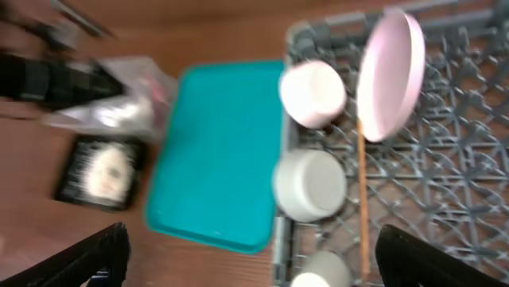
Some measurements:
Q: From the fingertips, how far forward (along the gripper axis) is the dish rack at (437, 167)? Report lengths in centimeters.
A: 28.7
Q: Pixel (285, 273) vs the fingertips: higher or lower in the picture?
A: lower
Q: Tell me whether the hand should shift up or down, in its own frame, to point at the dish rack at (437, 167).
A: down
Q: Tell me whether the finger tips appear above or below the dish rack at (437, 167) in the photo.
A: below
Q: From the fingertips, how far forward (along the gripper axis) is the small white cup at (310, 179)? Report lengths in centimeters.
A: 24.9
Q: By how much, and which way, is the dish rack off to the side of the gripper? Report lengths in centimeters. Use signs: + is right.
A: 29.6
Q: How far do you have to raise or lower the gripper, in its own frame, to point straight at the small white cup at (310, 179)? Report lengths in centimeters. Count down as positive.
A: 13.4
